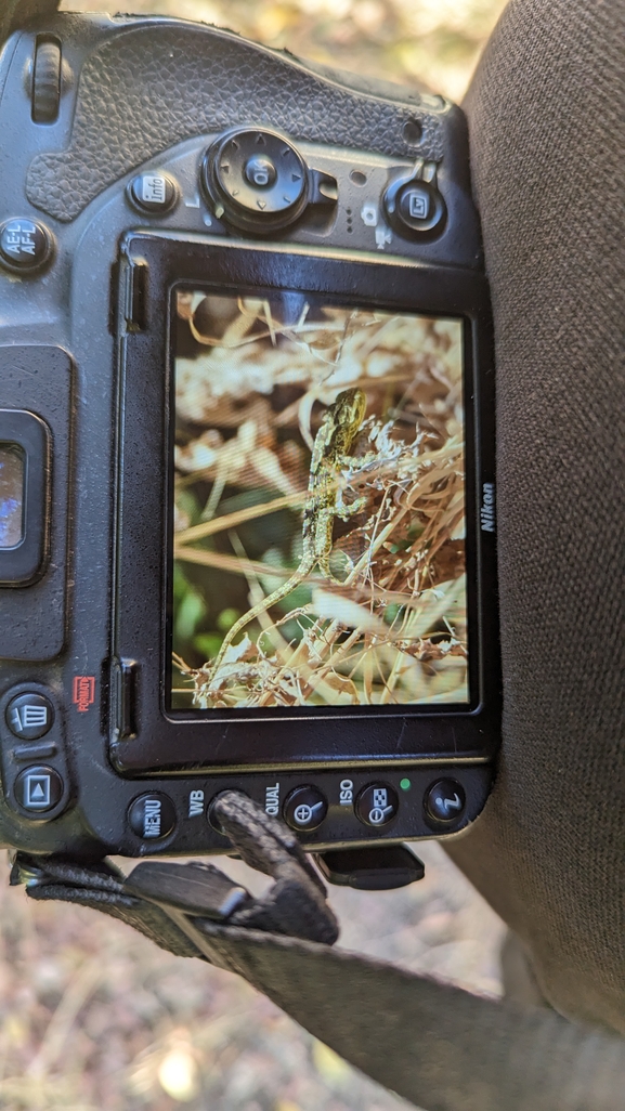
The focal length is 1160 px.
The screen bezel at (x=156, y=512): how long? Measure in centimeters.
8.2 cm.
What depth would a depth sensor at the camera report for the screen bezel at (x=156, y=512)? Measure in centimeters.
18.1 cm.
